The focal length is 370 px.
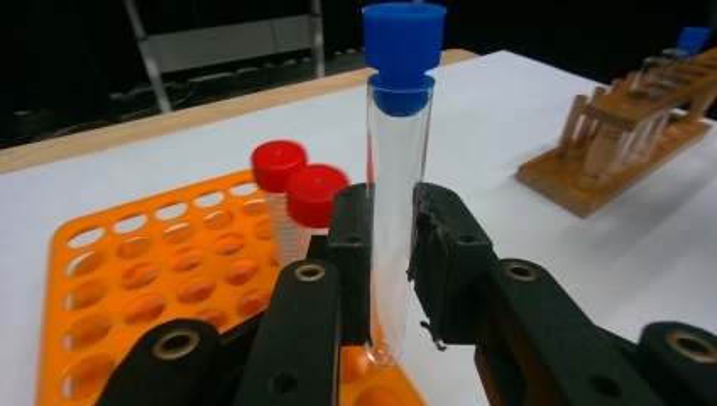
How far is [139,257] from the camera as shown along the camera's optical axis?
0.626 ft

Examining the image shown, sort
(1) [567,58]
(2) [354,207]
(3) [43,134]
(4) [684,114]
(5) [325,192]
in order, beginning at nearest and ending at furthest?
(2) [354,207] < (5) [325,192] < (4) [684,114] < (1) [567,58] < (3) [43,134]

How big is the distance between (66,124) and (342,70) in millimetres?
1421

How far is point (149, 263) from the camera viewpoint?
0.188 metres

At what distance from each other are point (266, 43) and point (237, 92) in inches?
13.52

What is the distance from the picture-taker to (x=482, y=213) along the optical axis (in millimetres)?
295

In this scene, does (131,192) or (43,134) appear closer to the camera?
(131,192)

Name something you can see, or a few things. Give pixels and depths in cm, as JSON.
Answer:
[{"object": "blue-capped tube", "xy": [398, 170], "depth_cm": 7.3}]

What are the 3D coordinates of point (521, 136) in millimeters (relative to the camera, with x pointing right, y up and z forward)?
(175, 73, 393)

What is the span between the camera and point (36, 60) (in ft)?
4.576

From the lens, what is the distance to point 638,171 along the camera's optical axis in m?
0.322

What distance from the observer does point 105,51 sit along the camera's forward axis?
1.735 m

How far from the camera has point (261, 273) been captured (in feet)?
0.604

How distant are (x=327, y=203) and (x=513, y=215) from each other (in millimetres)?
227

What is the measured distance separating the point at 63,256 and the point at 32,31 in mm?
1646

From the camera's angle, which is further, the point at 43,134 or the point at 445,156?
the point at 43,134

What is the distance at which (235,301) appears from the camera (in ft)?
0.557

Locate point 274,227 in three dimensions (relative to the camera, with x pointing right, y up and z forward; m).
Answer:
(-0.034, -0.010, 0.149)
